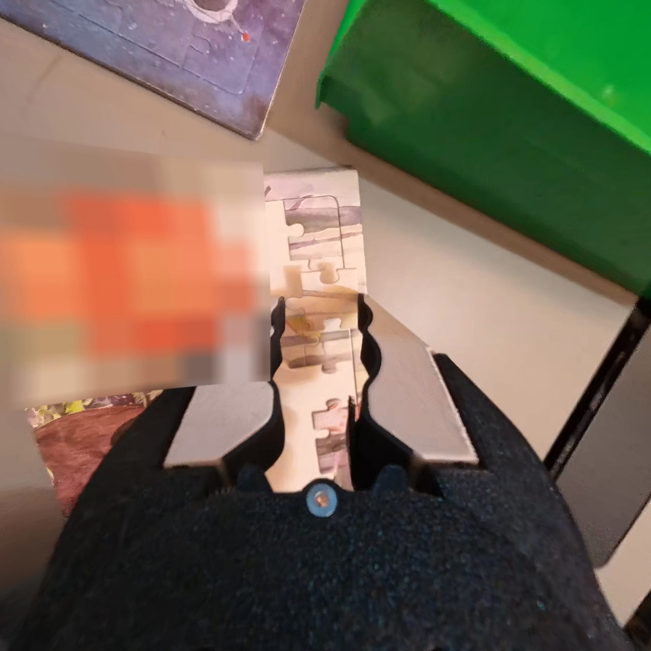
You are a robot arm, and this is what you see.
Q1. In three-dimensional space, how far apart are the spot at (481, 79) and the spot at (558, 596)? Use a full sentence.
A1. The distance from the spot at (481, 79) to the spot at (558, 596) is 4.6 in.

Q2. Work out how far the spot at (627, 517) is from the camera's viewpoint. Use a full sentence.
A2. The distance from the camera to the spot at (627, 517) is 9.2 in.

Q3. What's the camera depth reading for the spot at (558, 596)? Use a full sentence.
A3. Measured from the camera, the spot at (558, 596) is 1.7 in away.

Q4. whats closer to the camera the spot at (408, 95) or the spot at (504, 86)
Use a full sentence.
A4. From the camera's viewpoint, the closer of the spot at (408, 95) and the spot at (504, 86) is the spot at (504, 86).

